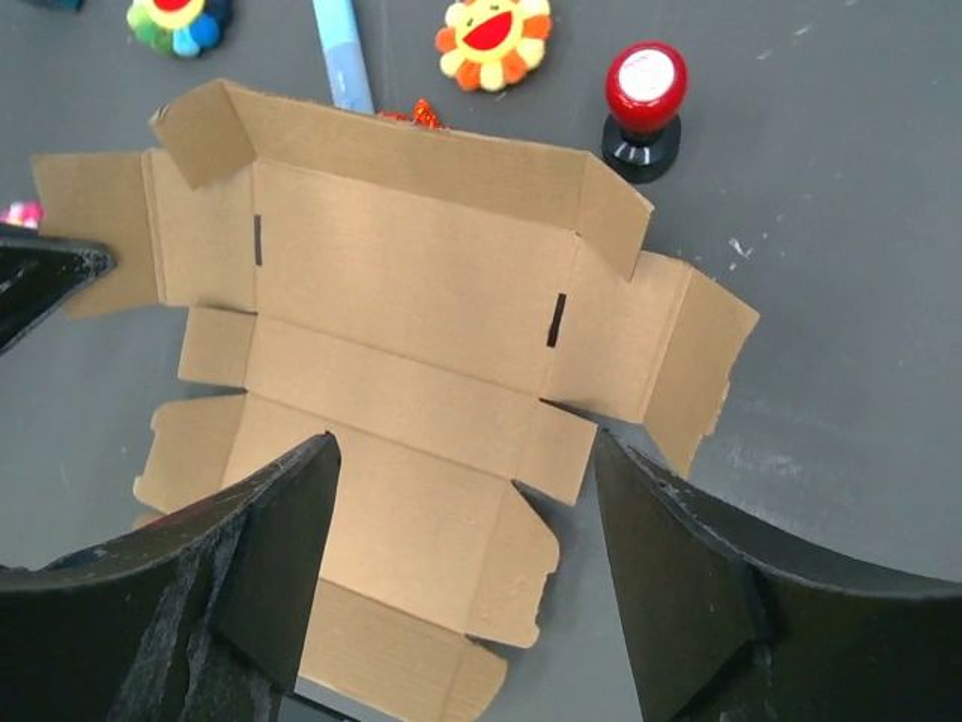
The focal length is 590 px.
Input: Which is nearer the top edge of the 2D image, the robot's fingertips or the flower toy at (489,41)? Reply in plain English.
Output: The flower toy at (489,41) is nearer the top of the 2D image than the robot's fingertips.
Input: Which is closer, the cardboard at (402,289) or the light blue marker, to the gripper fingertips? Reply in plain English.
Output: The nearer one: the cardboard.
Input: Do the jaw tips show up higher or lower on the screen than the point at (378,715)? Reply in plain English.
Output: In the picture, the jaw tips appear higher than the point at (378,715).
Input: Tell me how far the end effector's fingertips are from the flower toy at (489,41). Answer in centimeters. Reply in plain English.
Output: It's 27.1 cm.
